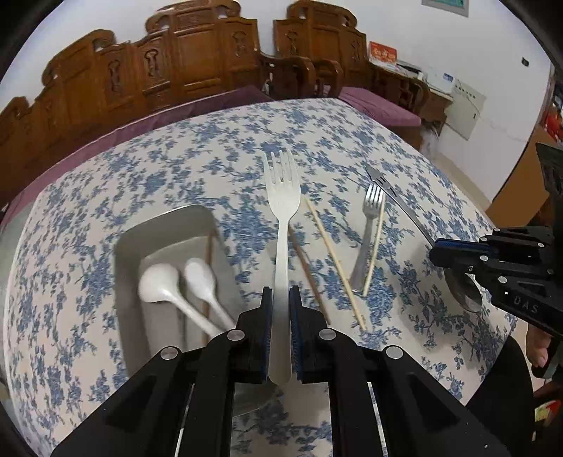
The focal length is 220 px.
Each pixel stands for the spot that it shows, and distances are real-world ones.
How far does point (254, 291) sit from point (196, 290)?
6.2 centimetres

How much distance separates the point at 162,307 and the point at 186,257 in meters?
0.067

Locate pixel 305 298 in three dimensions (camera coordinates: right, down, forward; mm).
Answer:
(26, 63, 225)

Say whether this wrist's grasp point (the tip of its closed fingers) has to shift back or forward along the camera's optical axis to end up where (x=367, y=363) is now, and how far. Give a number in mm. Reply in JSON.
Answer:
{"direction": "back", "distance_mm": 63}

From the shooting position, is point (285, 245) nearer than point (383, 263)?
Yes

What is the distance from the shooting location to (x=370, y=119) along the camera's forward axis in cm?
53.6

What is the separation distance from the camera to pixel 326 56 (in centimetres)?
100.1

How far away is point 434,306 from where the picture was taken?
0.707ft

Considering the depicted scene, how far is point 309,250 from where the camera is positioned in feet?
0.853

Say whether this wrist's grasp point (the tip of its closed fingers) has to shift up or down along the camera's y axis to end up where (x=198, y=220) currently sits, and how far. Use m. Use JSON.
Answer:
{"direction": "up", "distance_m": 0.057}

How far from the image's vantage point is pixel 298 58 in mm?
592

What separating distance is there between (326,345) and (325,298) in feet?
0.508

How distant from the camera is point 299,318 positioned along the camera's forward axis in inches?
3.68

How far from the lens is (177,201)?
304 mm

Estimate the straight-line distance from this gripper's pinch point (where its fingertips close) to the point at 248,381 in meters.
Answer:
0.067

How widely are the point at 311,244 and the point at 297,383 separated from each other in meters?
0.161

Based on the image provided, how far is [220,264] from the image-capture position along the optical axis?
24.2 centimetres

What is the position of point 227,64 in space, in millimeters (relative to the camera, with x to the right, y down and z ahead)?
(-295, -950, 866)

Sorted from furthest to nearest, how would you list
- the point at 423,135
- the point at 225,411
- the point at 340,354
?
the point at 423,135, the point at 340,354, the point at 225,411

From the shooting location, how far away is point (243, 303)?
0.217 meters

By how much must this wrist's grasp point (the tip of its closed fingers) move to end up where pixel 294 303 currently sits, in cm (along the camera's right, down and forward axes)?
(0.7, -0.2, -2.4)

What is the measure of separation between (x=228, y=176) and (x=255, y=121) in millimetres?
229

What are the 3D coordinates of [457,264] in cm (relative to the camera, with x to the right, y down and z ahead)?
(13.4, 1.9, 12.3)

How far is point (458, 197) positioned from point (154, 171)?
63.6 centimetres

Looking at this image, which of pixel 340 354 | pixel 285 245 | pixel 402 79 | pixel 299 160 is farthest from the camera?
pixel 402 79

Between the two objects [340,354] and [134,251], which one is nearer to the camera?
[340,354]
